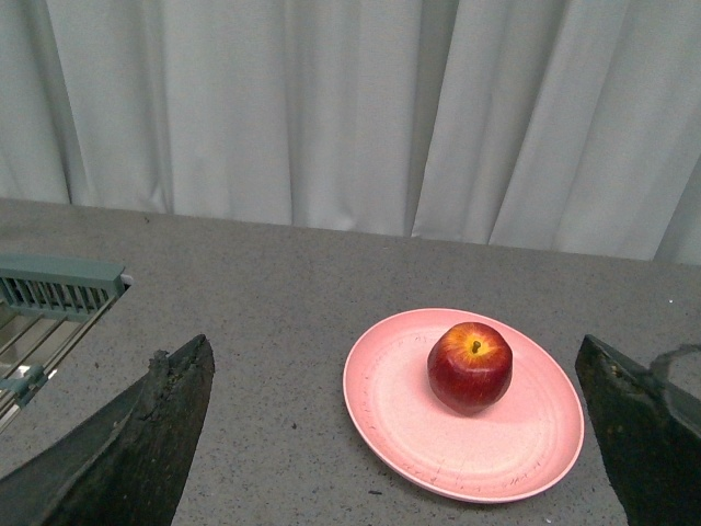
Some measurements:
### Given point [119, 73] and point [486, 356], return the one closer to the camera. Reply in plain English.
Looks like point [486, 356].

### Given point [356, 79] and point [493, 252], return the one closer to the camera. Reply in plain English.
Looks like point [356, 79].

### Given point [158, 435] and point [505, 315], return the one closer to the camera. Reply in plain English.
Looks like point [158, 435].

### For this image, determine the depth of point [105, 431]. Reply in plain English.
I'd say 6.8 centimeters.

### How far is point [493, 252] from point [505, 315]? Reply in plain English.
Around 16.0 centimeters, point to point.

